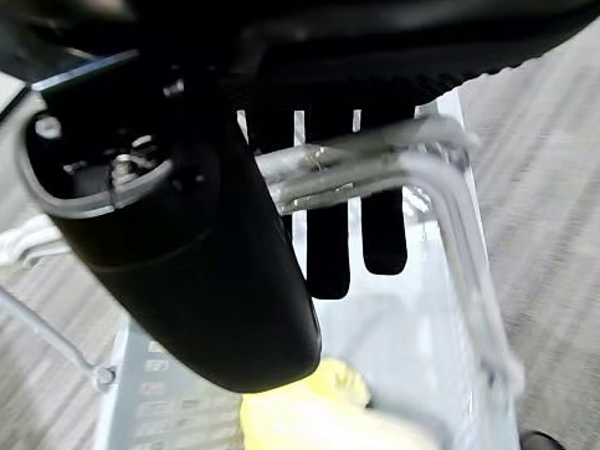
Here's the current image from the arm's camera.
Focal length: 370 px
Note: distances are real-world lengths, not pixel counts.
[INFO] distance the point at 488,317 to the point at 508,61: 13.0 centimeters.
[INFO] farthest of the point at 508,61 and the point at 488,317: The point at 488,317.
[INFO] nearer of the point at 478,250 and the point at 140,422: The point at 478,250.
[INFO] 3D distance between the point at 144,376 and the point at 140,422: 3.0 centimeters.
